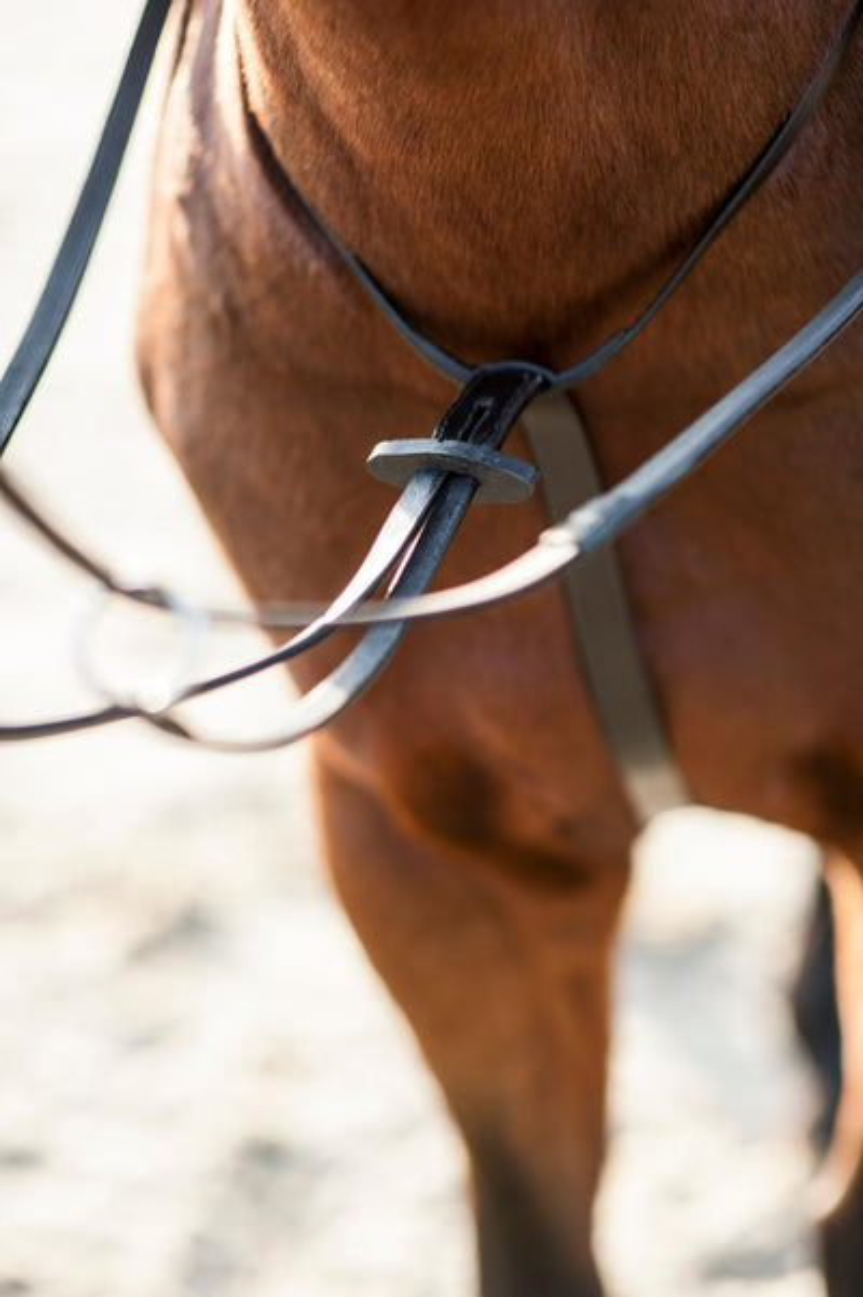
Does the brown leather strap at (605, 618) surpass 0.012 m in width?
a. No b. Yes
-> b
